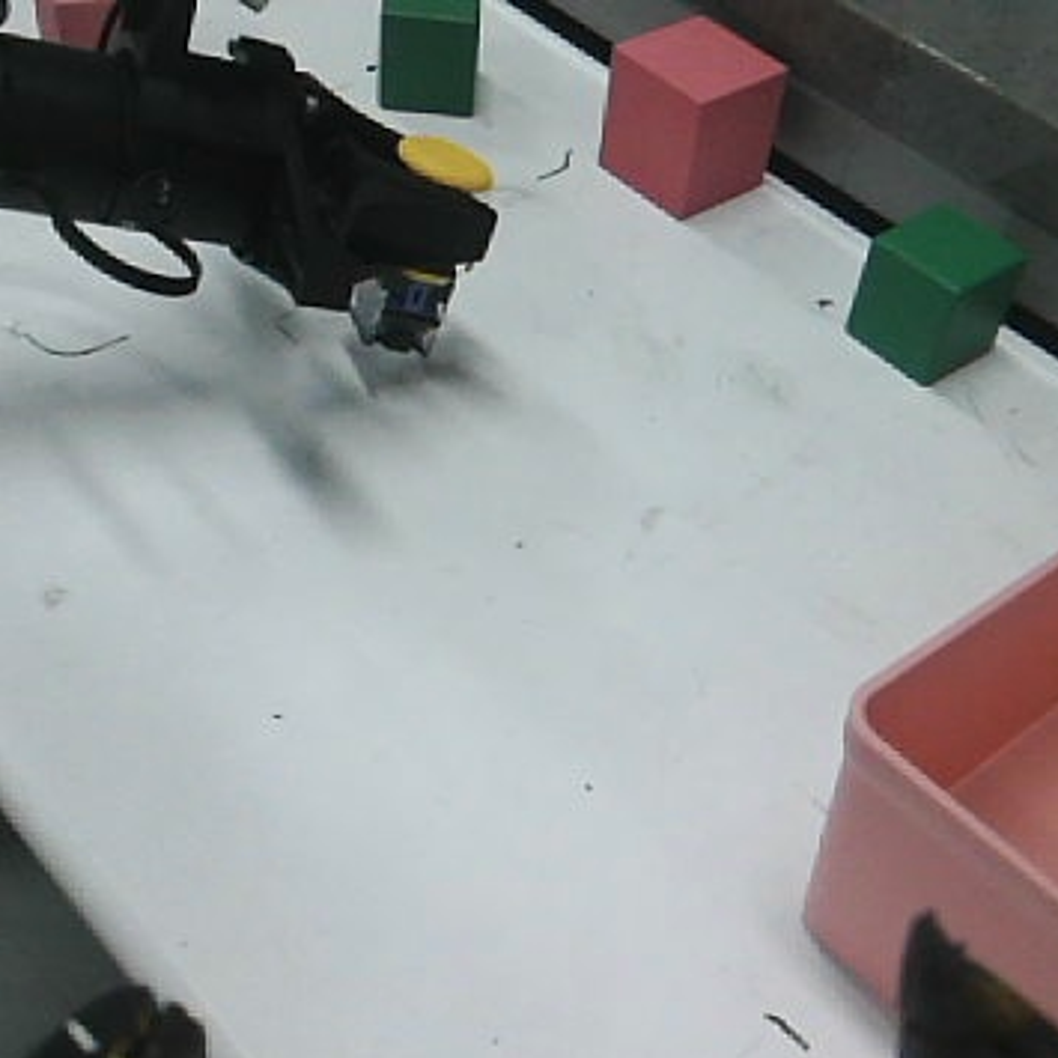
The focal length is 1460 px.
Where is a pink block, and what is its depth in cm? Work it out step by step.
Location: (695, 96)
Edge pixels: (610, 99), (773, 134)
Span in the image = √((773 - 610)² + (134 - 99)²) = 167 px
Physical span ≈ 8.0 cm
Distance from the camera = focal length · physical span / span in the image = 1460 · 8.0 / 167 = 69.9 cm
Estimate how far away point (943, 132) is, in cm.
65.7
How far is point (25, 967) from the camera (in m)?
1.226
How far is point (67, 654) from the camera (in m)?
0.506
